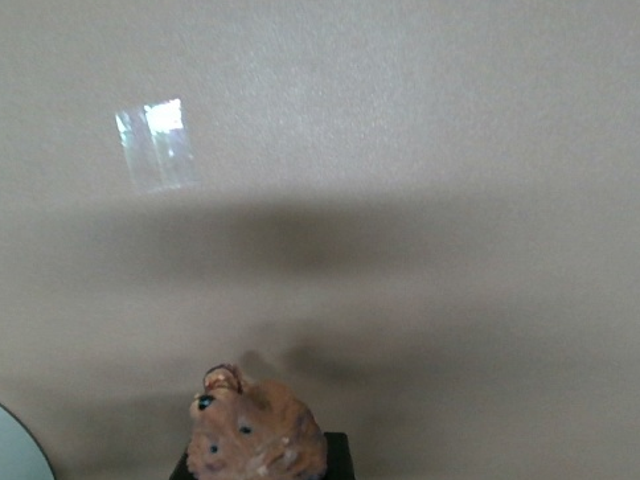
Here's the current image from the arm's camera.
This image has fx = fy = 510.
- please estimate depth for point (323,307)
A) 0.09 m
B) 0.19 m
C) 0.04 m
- B
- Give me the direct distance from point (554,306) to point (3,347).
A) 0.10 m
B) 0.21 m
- B
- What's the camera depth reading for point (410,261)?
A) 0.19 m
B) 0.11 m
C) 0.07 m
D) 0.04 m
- A
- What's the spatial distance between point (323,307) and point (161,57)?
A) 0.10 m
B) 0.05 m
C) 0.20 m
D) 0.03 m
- A
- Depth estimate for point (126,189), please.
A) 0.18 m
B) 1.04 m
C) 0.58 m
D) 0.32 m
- A
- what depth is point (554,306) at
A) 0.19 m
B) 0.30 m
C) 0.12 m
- A
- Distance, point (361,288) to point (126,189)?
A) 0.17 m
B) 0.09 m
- B
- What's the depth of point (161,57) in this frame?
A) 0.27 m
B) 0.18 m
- B
